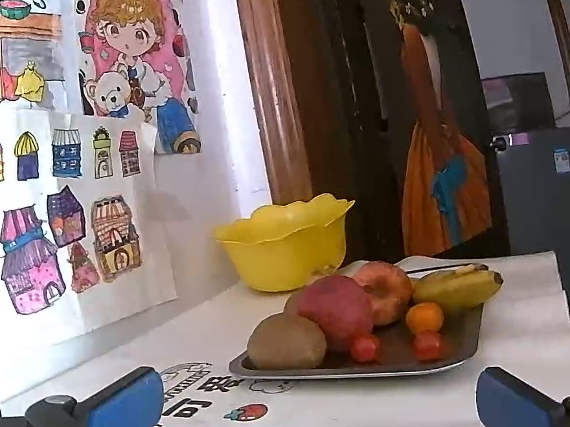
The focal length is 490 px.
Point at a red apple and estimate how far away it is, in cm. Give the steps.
Position in the image: (387, 286)
Endpoints: (373, 261), (400, 318)
Size in pixels = sqrt((400 - 373)^2 + (318 - 261)^2) = 63 px
True size: about 6.1 cm
Depth = focal length * true size / size in pixels = 490 * 6.1 / 63 = 47.4 cm
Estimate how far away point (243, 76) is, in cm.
82.5
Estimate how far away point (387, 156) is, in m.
1.098
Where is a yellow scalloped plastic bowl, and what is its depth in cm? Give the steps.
Position in the image: (276, 248)
Endpoints: (236, 269), (345, 216)
Size in pixels = sqrt((345 - 236)^2 + (269 - 216)^2) = 121 px
True size: about 17.3 cm
Depth = focal length * true size / size in pixels = 490 * 17.3 / 121 = 70.1 cm
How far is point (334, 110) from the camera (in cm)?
95.6
